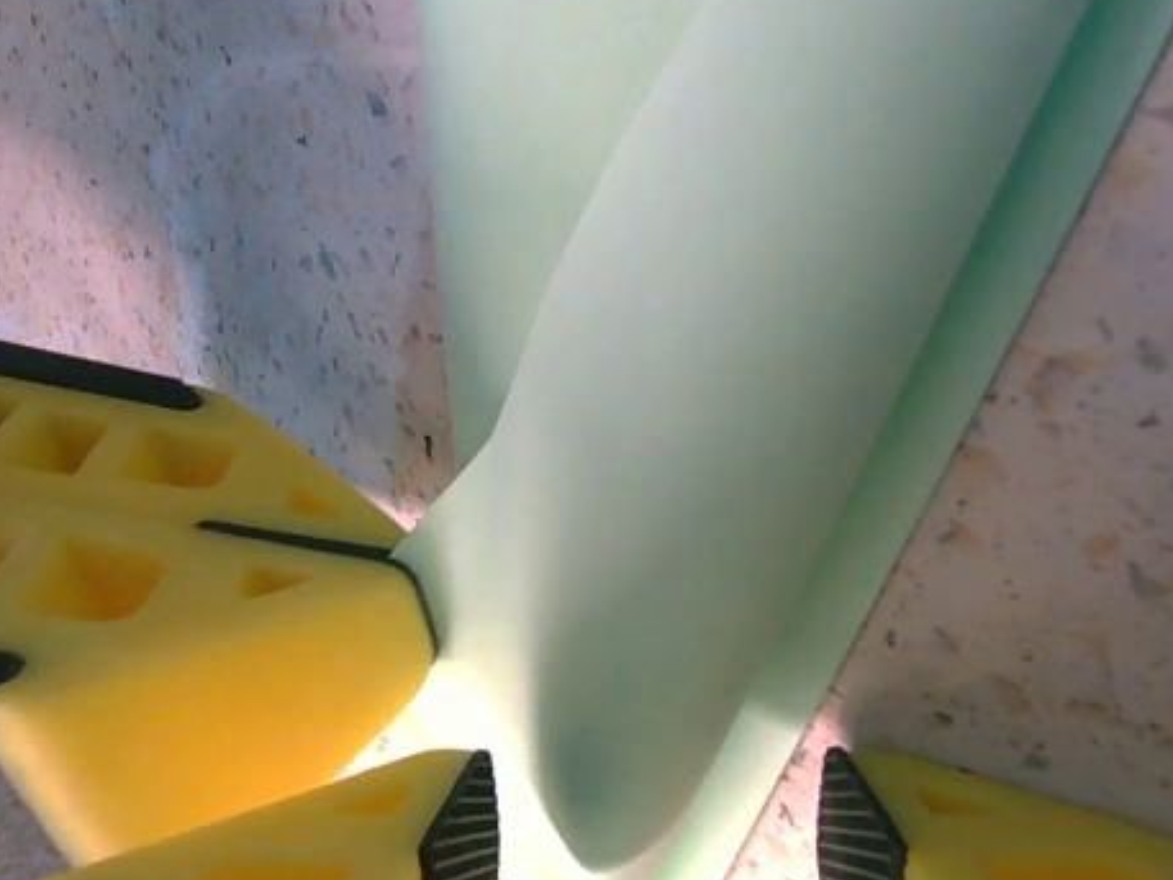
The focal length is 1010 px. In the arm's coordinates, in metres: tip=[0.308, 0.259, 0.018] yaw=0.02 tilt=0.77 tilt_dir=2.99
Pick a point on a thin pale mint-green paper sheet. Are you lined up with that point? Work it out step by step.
Thin pale mint-green paper sheet: at (632, 575)
Where the gripper would land if lowered vertically: (745, 737)
Offset right in the image ~ -0.009 m
Offset up in the image ~ 0.017 m
Image right, in the arm's axes = (cos(yaw), sin(yaw)) = (cos(0.02), sin(0.02)) = (1.000, 0.020)
Image up, in the arm's axes = (-sin(yaw), cos(yaw)) = (-0.020, 1.000)
Move = offset right * image right + offset up * image up = -0.009 * (1.000, 0.020) + 0.017 * (-0.020, 1.000) = (-0.009, 0.017) m
Target = tip + move = (0.308, 0.259) + (-0.009, 0.017) = (0.299, 0.276) m
Length of the move = sqrt((-0.009)**2 + 0.017**2) = 0.019 m
Lined up (within 0.02 m)? 0.019 < 0.02, so yes
